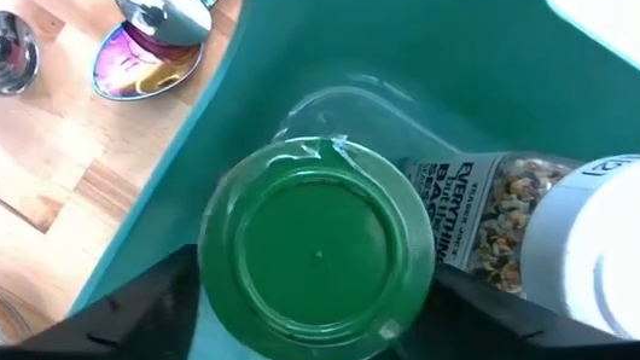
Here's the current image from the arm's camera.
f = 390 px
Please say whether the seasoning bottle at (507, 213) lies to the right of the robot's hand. Yes.
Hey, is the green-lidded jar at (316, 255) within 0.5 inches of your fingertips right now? No.
